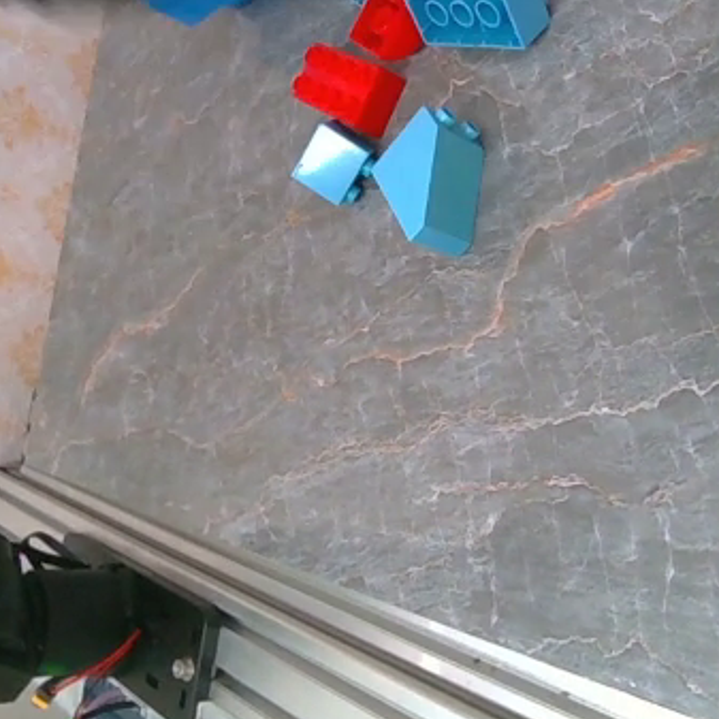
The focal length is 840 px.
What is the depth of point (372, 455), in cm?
39.4
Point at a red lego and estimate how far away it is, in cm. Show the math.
Location: (350, 88)
Opposite edges: (333, 119), (361, 59)
Apparent size = sqrt((361 - 333)^2 + (119 - 59)^2) = 66 px
Real size ≈ 3.2 cm
Depth = focal length * real size / apparent size = 840 * 3.2 / 66 = 40.7 cm
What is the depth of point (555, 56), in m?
0.349
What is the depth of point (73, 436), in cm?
64.2
